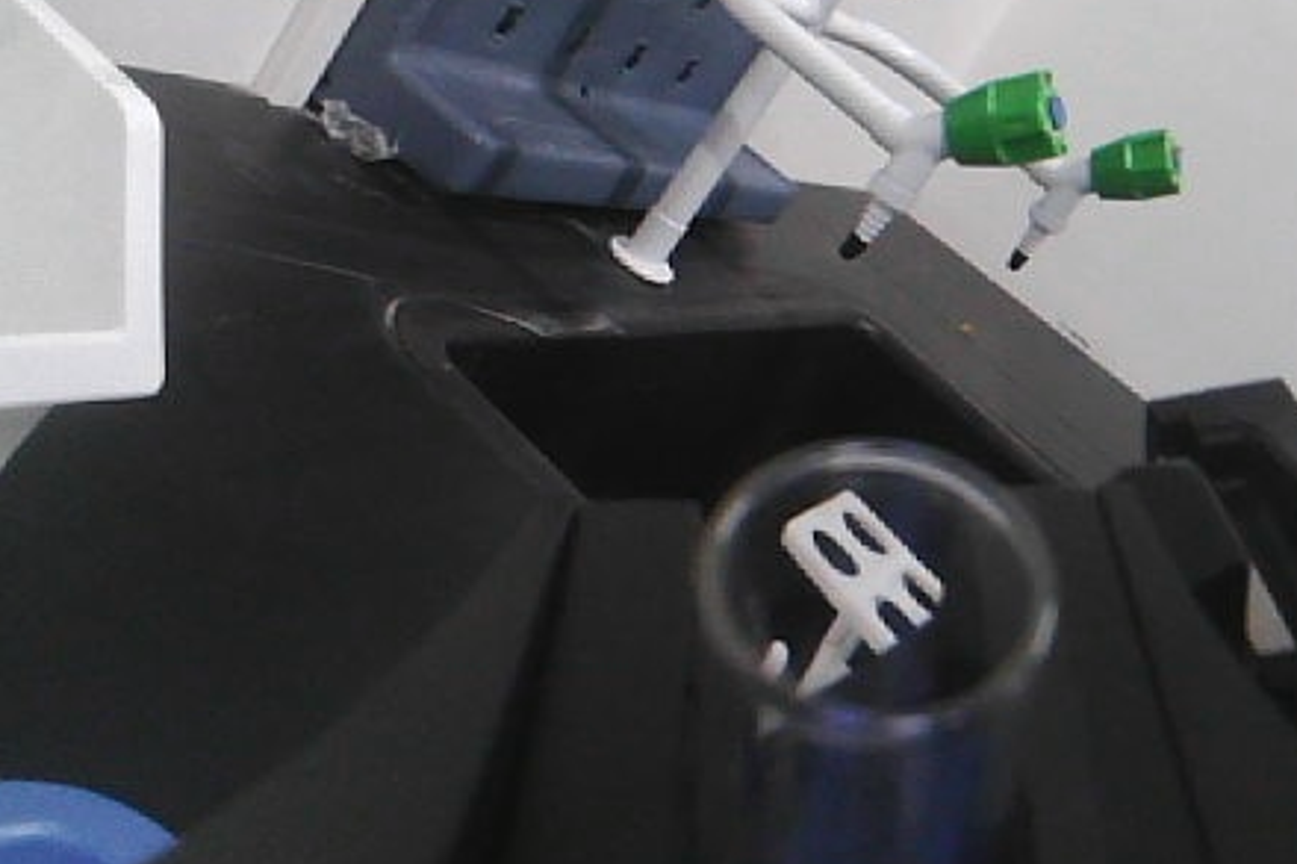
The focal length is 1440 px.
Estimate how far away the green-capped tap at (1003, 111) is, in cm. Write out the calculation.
Actual size ≈ 4.0 cm
Opposite edges: (998, 80), (1012, 164)
Apparent size = sqrt((1012 - 998)^2 + (164 - 80)^2) = 85 px
Distance from the camera = focal length * actual size / apparent size = 1440 * 4.0 / 85 = 67.8 cm
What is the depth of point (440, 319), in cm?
66.2
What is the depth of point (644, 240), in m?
0.866
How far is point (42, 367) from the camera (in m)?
0.358
